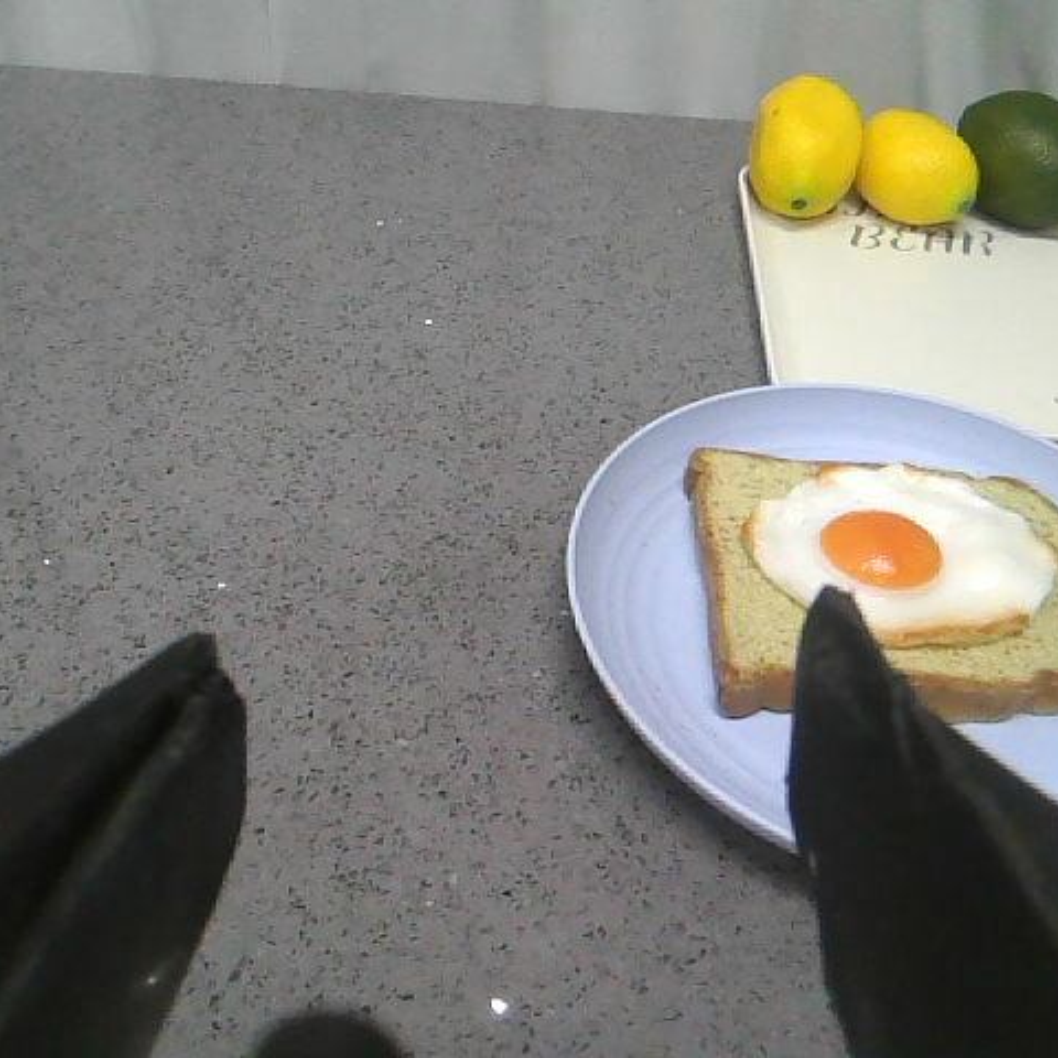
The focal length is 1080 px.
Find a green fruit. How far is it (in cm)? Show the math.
Position in the image: (1037, 148)
Opposite edges: (1017, 91), (1051, 225)
Size in the image = sqrt((1051 - 1017)^2 + (225 - 91)^2) = 138 px
Actual size: about 7.7 cm
Distance from the camera = focal length * actual size / size in the image = 1080 * 7.7 / 138 = 60.3 cm
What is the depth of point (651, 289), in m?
0.569
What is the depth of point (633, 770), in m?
0.344
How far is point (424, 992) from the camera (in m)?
0.289
